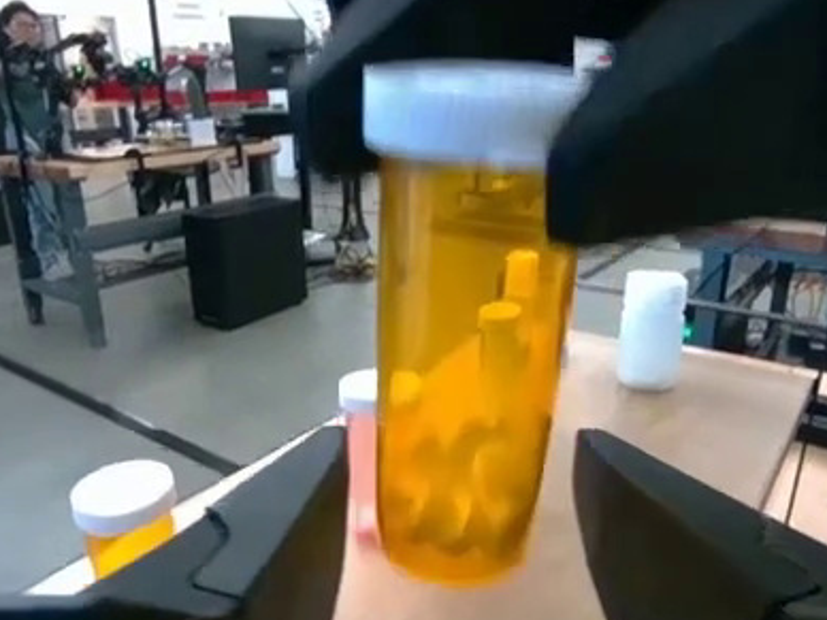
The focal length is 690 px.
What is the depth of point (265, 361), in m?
3.00
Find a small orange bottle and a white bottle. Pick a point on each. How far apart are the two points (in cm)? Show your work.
Small orange bottle: pixel (124, 512), depth ≈ 17.7 cm
White bottle: pixel (651, 327), depth ≈ 37.3 cm
Difference across the image ≈ 21.0 cm
Depth difference = 37.3 − 17.7 = 19.6 cm
Straight-line distance = √(difference across the image² + depth difference²) = √(21.0² + 19.6²) = 28.7 cm
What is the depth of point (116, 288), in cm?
389.6
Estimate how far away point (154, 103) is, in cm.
360.2
